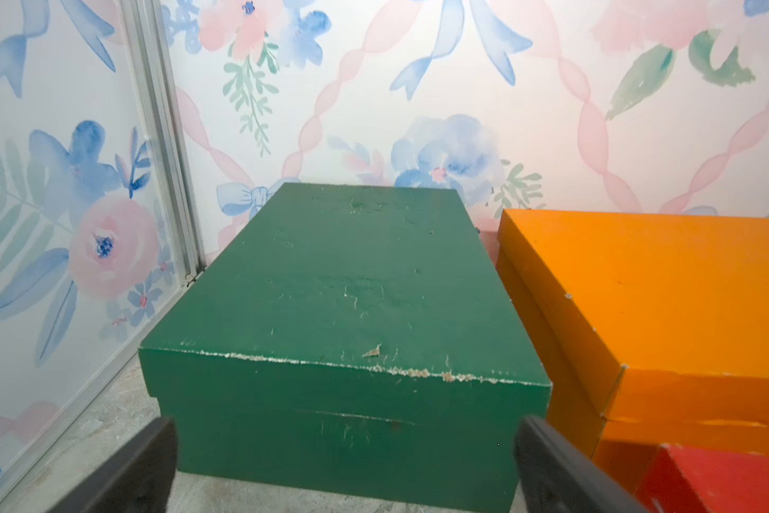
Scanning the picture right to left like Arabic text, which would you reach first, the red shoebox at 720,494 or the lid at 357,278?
the red shoebox
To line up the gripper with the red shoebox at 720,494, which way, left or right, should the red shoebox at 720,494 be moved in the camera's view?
left
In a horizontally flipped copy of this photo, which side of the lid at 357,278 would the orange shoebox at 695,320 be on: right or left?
left
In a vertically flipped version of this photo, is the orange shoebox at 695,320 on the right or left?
right
